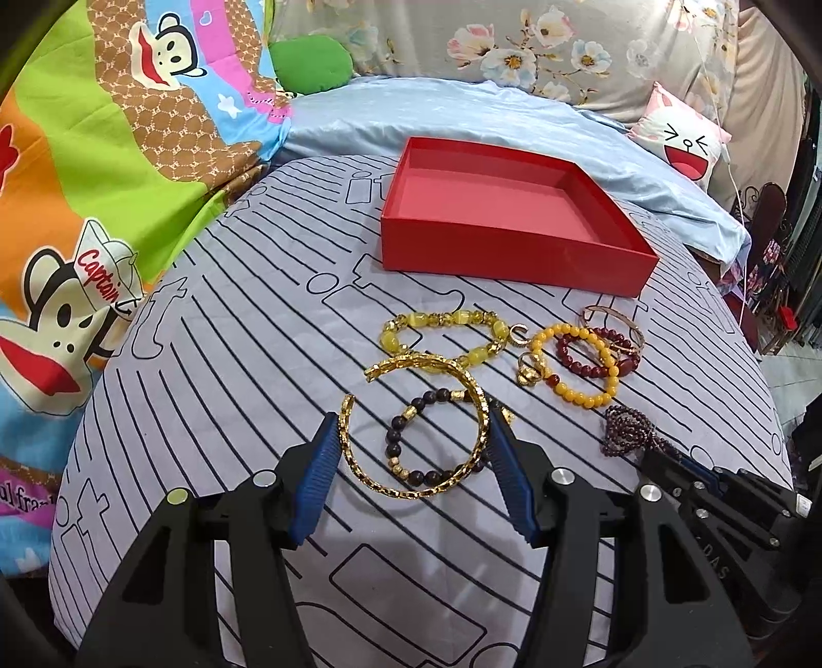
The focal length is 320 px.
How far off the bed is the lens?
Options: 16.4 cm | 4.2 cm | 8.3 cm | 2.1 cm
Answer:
16.4 cm
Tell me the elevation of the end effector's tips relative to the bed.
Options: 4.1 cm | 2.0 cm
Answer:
4.1 cm
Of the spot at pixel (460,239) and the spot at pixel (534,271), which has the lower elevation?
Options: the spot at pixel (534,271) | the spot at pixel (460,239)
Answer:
the spot at pixel (534,271)
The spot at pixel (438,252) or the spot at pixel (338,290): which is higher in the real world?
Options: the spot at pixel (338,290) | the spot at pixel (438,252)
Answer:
the spot at pixel (438,252)
